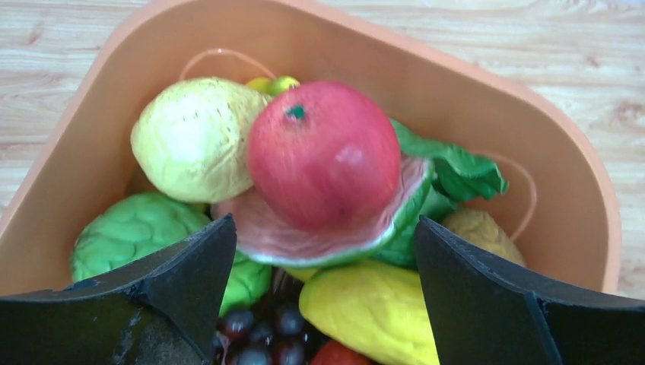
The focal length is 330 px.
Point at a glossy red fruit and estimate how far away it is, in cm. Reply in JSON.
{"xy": [323, 156], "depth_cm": 14.0}
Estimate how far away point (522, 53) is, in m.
0.380
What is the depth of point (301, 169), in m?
0.143
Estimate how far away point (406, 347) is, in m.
0.174
